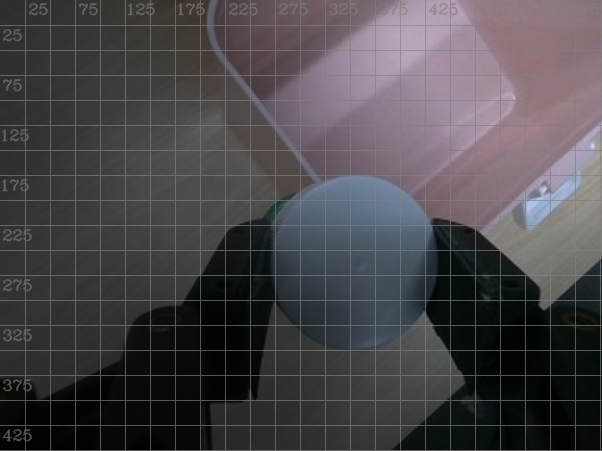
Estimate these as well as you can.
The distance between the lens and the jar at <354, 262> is 9.3 centimetres.
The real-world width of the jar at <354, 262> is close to 3.9 centimetres.
